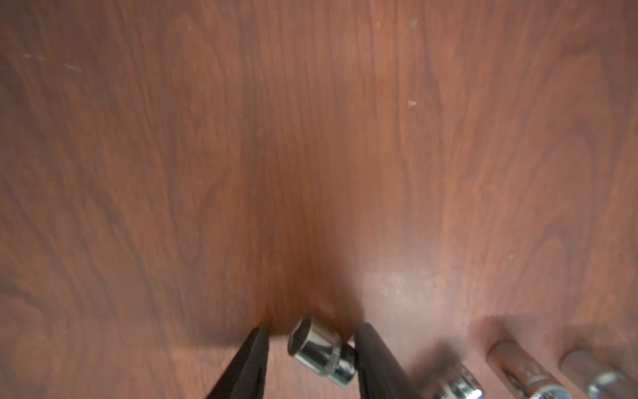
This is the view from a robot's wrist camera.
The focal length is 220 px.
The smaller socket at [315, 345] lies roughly 0.5 in from the fingertips.
